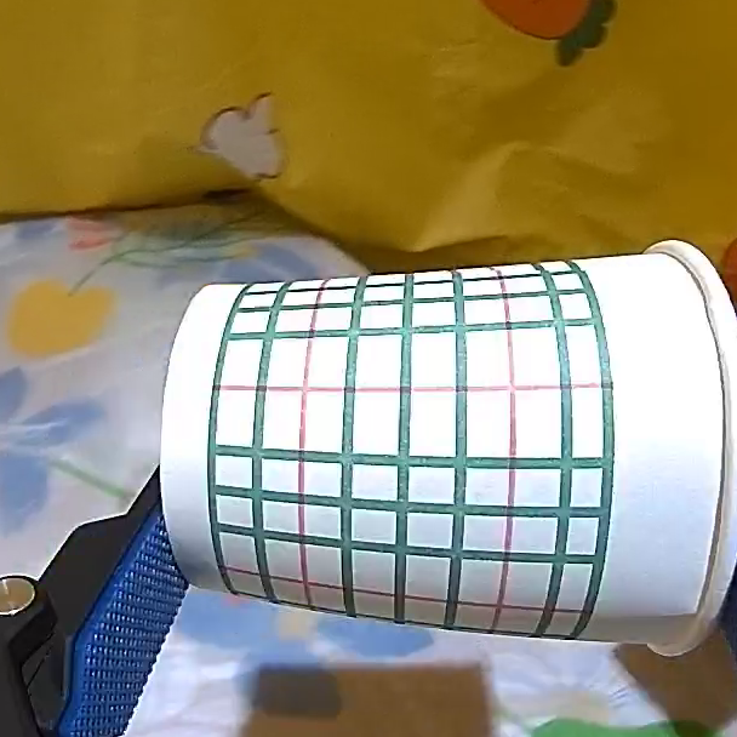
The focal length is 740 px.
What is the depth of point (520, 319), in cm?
9.7
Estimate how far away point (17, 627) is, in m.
0.067
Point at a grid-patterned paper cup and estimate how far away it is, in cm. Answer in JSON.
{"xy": [490, 449], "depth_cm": 8.9}
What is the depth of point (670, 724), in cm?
23.4
